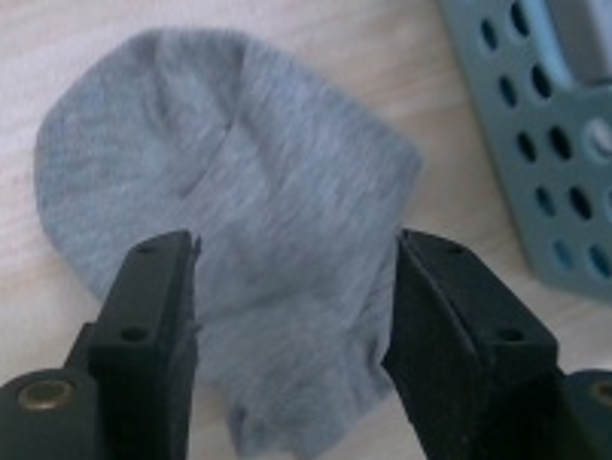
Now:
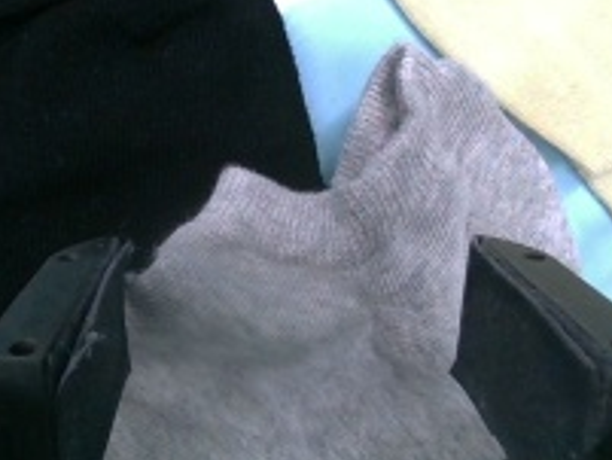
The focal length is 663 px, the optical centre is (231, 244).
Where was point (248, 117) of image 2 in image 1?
out of view
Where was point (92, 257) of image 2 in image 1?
on the gripper
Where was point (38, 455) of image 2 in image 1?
on the gripper
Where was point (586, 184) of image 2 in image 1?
out of view
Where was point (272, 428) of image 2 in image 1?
out of view
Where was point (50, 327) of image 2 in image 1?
on the gripper
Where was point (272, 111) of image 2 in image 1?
out of view
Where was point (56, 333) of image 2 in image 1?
on the gripper
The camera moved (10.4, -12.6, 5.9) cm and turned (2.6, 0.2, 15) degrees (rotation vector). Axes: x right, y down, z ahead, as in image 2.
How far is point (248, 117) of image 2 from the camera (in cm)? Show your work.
Same point in image 1: out of view, so can't triangulate
Estimated depth ≈ 12.4 cm
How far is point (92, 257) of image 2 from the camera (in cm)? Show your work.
Same point in image 1: it moves with the camera, so can't triangulate
Estimated depth ≈ 9.1 cm
